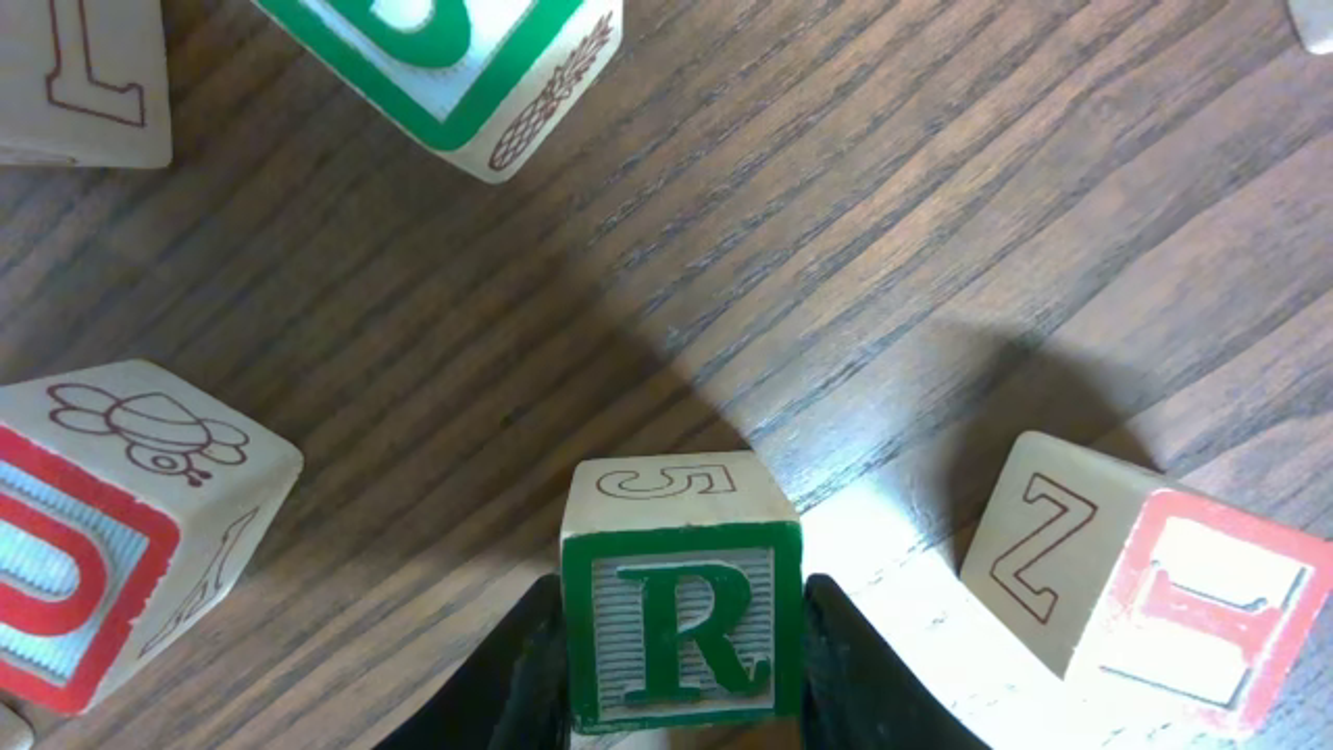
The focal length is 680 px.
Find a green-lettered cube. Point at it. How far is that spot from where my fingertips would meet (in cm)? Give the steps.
Where the fingertips would meet: pixel (664, 614), depth: about 9.5 cm
Green-lettered cube: pixel (682, 523), depth: about 8.2 cm
Forward = object depth - fingertip depth = 8.2 - 9.5 = -1.3 cm
Right of the fingertips: about 0.2 cm
Down from the fingertips: about -1.6 cm
Distance = sqrt(forward^2 + right^2 + down^2) = sqrt((-1.3)^2 + 0.2^2 + (-1.6)^2) = 2.1 cm
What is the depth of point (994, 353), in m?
0.111
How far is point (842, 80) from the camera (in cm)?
10.2
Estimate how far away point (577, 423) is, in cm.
10.9
